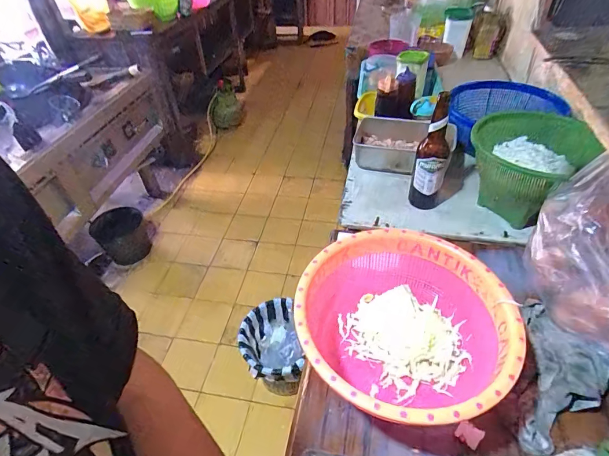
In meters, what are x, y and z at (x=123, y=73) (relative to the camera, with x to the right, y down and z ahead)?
(-0.862, -0.735, 1.728)

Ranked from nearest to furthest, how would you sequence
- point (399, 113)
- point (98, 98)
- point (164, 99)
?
1. point (399, 113)
2. point (98, 98)
3. point (164, 99)

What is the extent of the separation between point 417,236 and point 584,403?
1.149ft

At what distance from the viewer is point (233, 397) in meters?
1.297

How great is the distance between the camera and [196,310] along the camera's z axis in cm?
155.1

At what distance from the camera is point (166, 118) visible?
2.041 m

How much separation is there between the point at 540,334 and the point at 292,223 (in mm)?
1444

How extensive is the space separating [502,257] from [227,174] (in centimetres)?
184.9

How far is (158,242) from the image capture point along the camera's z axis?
2.016m

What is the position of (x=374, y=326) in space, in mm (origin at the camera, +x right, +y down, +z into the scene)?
(130, 183, 673)

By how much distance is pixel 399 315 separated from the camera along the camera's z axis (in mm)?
673

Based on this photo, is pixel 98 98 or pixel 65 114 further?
pixel 98 98

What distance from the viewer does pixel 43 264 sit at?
0.803 feet

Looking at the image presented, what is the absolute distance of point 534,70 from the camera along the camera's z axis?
1.172 metres

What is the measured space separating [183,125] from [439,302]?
86.40 inches

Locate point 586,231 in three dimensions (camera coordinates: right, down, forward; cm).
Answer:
(46.4, 0.6, 59.6)

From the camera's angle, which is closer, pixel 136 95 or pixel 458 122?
pixel 458 122

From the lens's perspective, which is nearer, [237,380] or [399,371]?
[399,371]

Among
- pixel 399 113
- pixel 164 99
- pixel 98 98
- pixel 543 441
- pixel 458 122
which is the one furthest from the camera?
pixel 164 99

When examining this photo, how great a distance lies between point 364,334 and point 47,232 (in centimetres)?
53.9

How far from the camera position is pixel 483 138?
938 mm

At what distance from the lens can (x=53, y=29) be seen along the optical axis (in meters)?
1.745

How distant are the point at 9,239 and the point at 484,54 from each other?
6.682 feet
